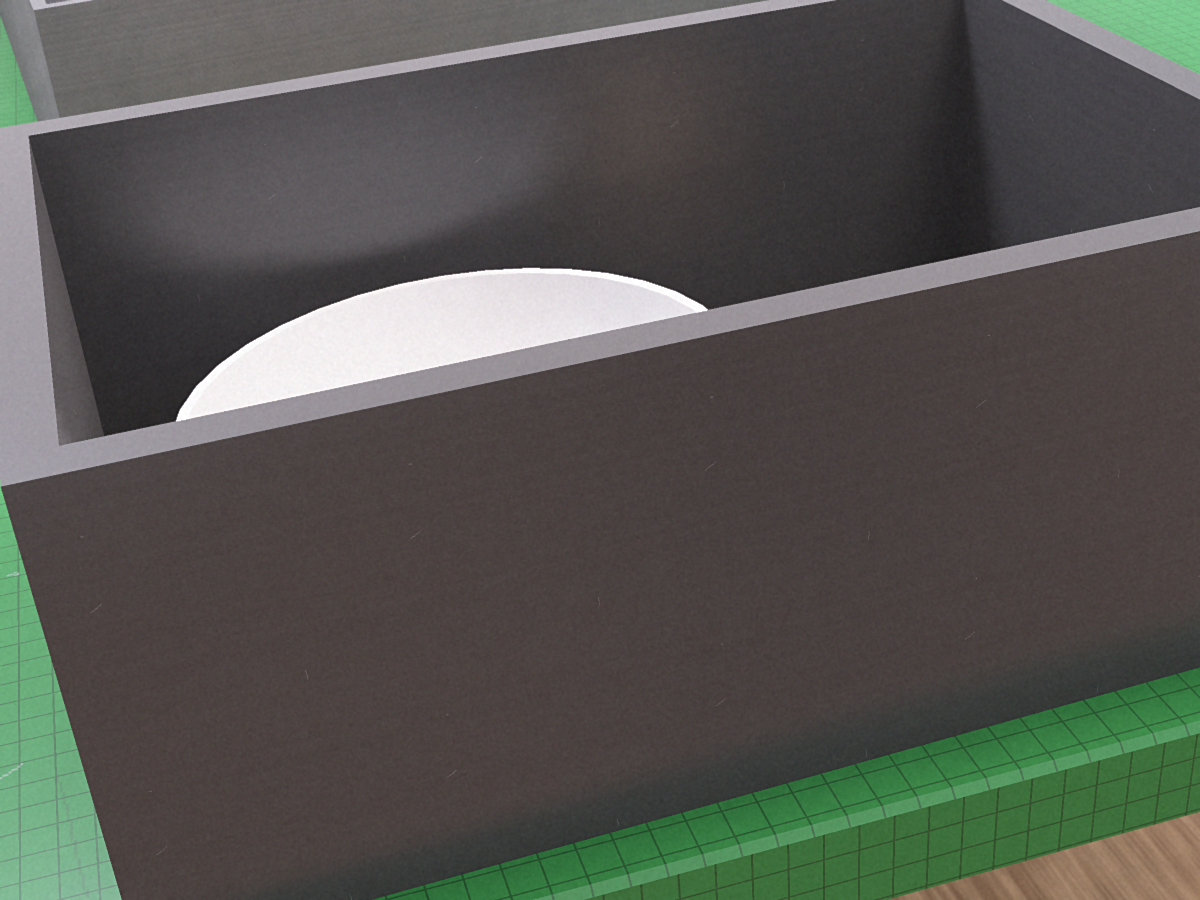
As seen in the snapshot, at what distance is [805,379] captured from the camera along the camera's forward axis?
345mm

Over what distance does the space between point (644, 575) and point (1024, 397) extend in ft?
0.295

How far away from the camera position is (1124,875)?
132.1 centimetres

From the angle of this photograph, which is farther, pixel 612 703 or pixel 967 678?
pixel 967 678

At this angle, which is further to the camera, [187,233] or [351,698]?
[187,233]

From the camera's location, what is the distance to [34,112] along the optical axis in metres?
0.851

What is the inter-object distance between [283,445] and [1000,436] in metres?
0.154

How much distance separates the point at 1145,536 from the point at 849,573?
7.6 cm

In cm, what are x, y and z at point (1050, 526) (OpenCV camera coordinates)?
(10.1, 1.7, 38.5)

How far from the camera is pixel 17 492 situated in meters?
0.304

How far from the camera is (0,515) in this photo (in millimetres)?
525

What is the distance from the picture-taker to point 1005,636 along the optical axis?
0.398 meters

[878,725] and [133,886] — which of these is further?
[878,725]

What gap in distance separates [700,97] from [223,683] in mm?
259

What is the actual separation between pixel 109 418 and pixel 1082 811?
29.4 cm

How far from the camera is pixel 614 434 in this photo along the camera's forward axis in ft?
1.107

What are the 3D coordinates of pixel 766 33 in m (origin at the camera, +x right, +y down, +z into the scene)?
(0.050, -0.125, 0.515)

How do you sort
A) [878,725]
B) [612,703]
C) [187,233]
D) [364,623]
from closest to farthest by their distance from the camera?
[364,623]
[612,703]
[878,725]
[187,233]

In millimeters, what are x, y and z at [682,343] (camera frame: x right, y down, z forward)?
(16, -21, 332)

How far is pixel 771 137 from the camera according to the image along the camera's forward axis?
0.532m

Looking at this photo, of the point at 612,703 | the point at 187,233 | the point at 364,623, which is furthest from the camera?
the point at 187,233

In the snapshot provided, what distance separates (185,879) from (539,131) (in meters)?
0.247

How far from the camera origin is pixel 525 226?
1.706ft
